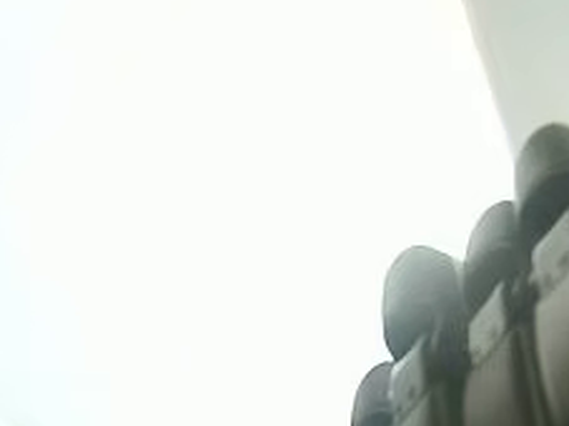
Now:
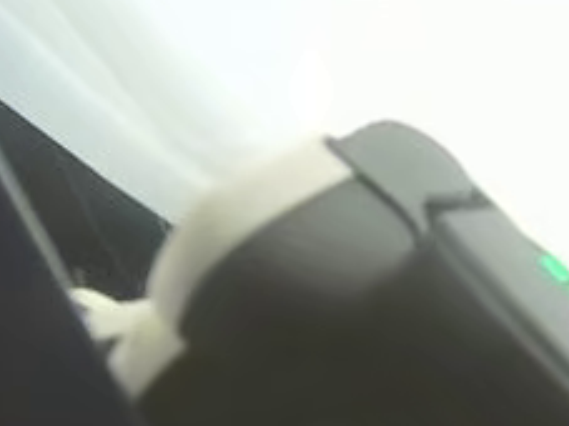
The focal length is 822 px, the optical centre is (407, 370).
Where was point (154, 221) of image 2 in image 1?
out of view
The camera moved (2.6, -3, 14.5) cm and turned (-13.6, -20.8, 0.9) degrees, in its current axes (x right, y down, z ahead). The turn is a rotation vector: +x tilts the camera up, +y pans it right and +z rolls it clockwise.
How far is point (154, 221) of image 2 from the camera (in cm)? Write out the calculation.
In image 1: out of view, so can't triangulate
Estimated depth ≈ 53.1 cm
